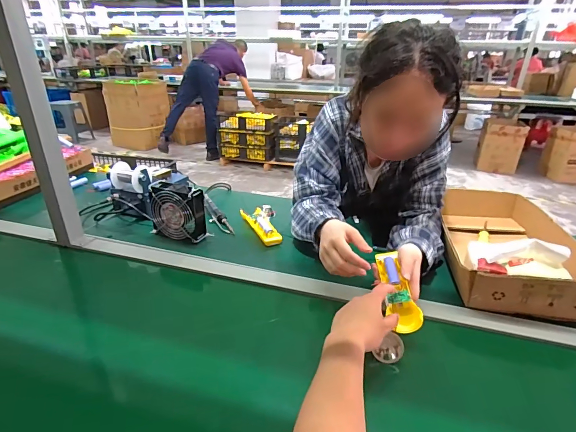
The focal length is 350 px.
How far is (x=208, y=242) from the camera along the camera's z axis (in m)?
0.780

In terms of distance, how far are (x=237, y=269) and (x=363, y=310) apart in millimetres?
298

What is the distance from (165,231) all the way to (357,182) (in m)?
0.476

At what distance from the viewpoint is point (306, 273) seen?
695 millimetres

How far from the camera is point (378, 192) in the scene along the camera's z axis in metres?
0.900

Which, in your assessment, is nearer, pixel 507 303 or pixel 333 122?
pixel 507 303

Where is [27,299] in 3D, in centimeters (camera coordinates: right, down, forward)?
(-70.7, 22.7, 94.1)

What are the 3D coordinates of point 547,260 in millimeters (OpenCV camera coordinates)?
(437, 75, 584)

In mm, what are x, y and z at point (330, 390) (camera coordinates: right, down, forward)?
(39, 163, 324)

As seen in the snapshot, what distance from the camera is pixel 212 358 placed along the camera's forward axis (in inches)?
30.08

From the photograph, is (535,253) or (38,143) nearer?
(535,253)

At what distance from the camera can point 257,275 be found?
681mm

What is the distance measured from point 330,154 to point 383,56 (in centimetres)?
27.7

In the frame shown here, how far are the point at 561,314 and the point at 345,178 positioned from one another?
488 millimetres

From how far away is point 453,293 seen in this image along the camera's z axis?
0.649m

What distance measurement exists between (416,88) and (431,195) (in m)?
0.283

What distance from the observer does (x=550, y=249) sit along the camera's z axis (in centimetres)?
57.5

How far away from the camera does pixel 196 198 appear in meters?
0.733

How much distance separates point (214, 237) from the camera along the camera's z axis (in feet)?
2.601

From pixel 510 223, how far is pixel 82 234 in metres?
0.996

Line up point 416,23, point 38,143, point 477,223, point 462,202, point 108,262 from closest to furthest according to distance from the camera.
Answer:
point 416,23
point 38,143
point 108,262
point 477,223
point 462,202

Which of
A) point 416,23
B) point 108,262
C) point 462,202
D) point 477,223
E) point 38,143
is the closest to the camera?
point 416,23

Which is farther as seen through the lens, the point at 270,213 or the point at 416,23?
the point at 270,213
